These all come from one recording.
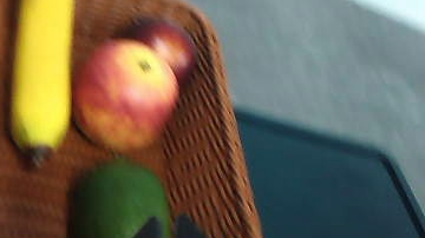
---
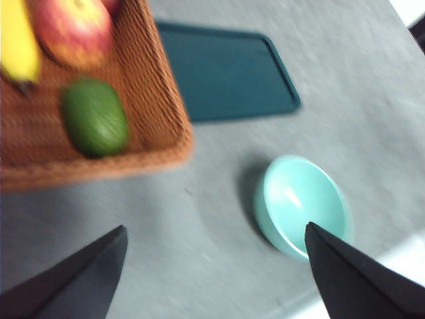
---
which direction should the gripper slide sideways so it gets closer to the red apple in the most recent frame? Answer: left
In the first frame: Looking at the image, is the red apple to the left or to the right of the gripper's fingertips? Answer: left
